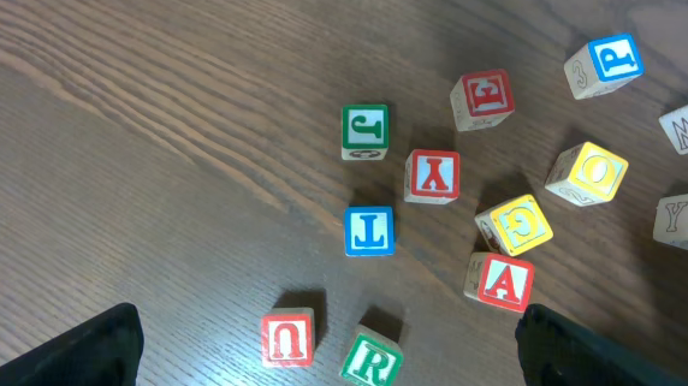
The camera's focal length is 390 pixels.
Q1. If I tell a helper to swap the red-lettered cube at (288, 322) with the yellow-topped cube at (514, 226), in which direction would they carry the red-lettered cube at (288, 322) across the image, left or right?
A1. Right.

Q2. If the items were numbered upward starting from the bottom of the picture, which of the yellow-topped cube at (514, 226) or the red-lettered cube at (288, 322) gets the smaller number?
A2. The red-lettered cube.

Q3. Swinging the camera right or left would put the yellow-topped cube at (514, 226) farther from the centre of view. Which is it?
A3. Left.

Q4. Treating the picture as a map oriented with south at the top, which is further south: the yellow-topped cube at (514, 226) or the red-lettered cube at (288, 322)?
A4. The yellow-topped cube.

